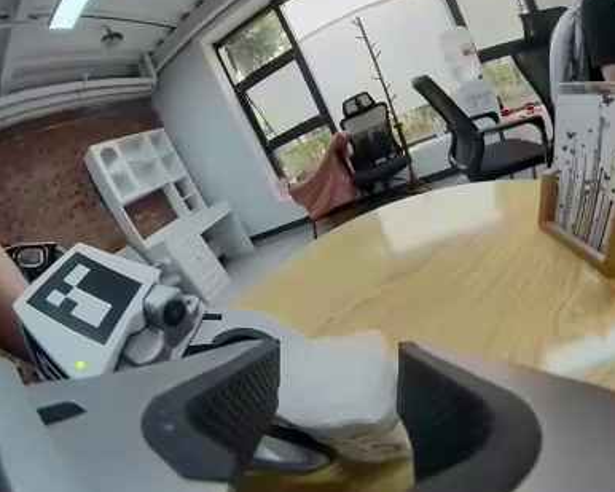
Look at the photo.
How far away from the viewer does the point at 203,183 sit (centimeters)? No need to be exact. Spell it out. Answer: three hundred twenty-two centimetres
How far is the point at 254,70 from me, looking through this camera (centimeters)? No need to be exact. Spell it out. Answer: two hundred fifty-two centimetres
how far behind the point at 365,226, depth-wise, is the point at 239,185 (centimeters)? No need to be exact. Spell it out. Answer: two hundred sixty-five centimetres
